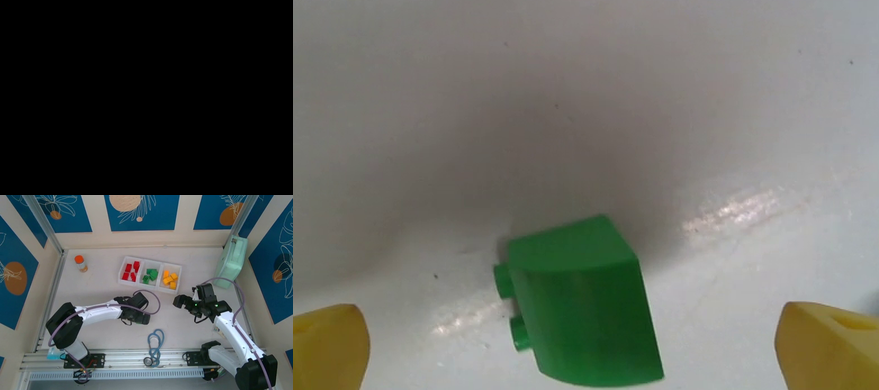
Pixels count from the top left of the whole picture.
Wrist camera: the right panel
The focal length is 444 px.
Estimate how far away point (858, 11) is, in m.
0.12
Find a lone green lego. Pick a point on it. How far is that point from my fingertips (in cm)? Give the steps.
Where the fingertips would meet: pixel (570, 327), depth ≈ 9.4 cm
Lone green lego: pixel (585, 303), depth ≈ 9.8 cm
Forward = object depth - fingertip depth = 9.8 - 9.4 = 0.4 cm
Right of the fingertips ≈ 0.3 cm
Down from the fingertips ≈ -0.3 cm
Straight-line distance = √(forward² + right² + down²) = √(0.4² + 0.3² + (-0.3)²) = 0.6 cm
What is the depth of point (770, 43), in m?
0.12
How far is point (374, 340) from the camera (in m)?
0.12
